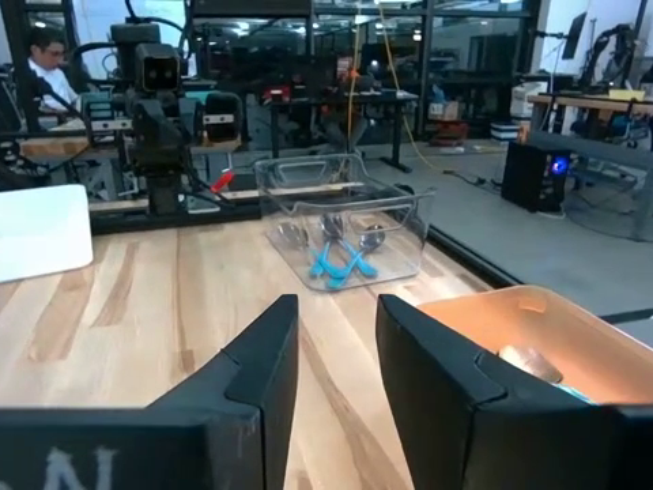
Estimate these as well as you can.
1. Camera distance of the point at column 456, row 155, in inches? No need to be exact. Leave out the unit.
213
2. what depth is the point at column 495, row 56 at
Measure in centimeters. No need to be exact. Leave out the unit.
511
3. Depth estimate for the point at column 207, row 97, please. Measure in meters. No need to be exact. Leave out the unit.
0.55
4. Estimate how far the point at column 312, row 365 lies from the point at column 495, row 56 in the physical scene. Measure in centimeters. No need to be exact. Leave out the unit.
559
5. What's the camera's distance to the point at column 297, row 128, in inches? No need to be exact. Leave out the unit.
181
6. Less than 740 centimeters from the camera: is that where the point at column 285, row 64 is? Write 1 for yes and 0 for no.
1
